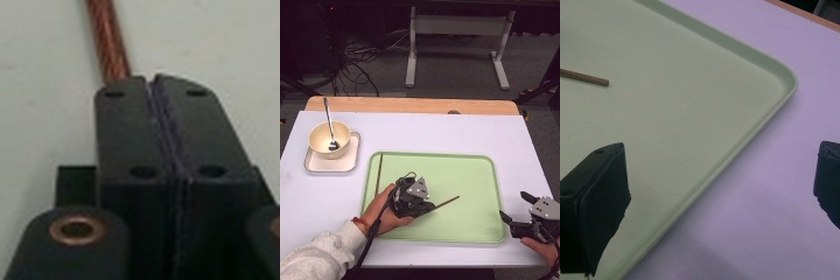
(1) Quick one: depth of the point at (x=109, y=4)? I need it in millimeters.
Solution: ~150 millimetres.
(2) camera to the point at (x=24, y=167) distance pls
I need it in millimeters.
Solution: ~134 millimetres.
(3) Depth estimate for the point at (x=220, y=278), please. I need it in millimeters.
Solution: ~86 millimetres.
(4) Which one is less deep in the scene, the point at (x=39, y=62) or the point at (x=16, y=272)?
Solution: The point at (x=16, y=272).
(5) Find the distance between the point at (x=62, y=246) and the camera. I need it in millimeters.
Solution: ~74 millimetres.
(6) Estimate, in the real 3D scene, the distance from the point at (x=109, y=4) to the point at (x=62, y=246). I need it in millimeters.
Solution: ~88 millimetres.
